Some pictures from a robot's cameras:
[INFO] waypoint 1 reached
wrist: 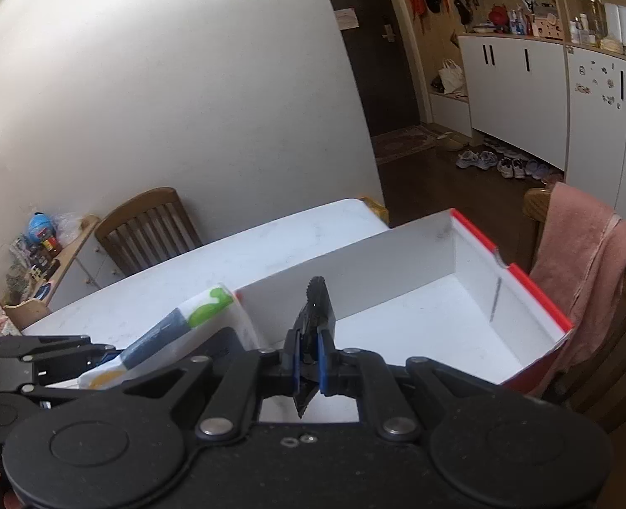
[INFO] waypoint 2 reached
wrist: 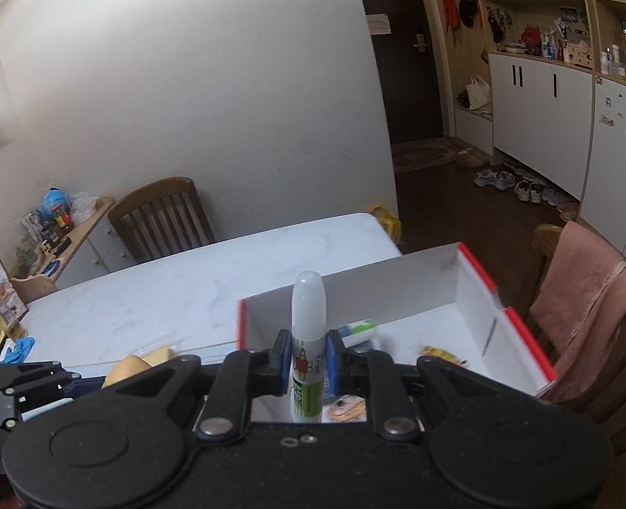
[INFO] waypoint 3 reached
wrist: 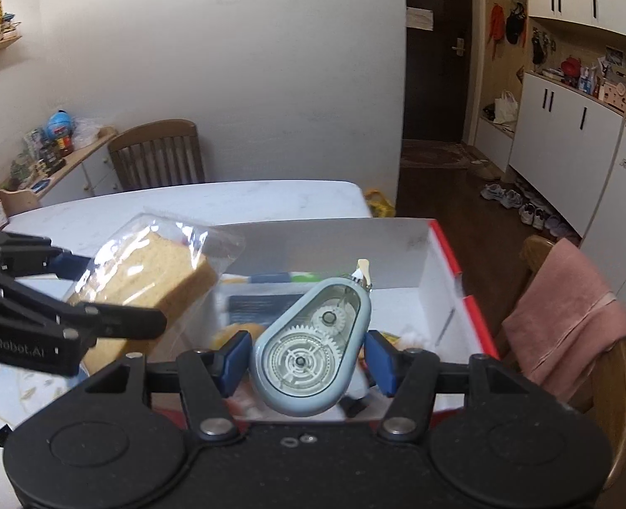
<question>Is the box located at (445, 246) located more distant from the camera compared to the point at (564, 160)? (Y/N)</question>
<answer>N.</answer>
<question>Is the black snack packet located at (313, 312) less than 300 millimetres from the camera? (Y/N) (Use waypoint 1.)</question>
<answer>Y.</answer>
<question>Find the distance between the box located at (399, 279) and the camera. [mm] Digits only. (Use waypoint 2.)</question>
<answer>368</answer>
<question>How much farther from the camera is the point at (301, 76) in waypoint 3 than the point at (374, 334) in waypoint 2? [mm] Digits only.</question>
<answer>730</answer>
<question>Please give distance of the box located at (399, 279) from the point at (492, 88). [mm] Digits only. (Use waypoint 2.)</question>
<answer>2319</answer>
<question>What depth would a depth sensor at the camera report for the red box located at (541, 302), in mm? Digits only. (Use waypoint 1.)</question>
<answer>213</answer>
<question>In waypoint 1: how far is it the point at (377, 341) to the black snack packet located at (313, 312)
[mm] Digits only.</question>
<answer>235</answer>
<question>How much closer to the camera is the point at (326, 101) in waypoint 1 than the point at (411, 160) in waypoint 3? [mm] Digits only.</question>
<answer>1267</answer>
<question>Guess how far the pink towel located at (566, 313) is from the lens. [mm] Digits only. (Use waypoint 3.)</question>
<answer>345</answer>
